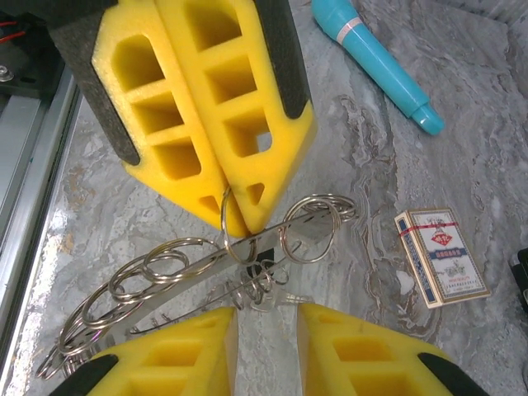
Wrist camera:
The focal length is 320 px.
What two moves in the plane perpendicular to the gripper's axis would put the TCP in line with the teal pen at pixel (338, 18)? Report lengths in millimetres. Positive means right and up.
(+94, +105)
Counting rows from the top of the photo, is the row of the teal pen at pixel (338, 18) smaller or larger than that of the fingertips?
smaller
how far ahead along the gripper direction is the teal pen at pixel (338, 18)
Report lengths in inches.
15.5
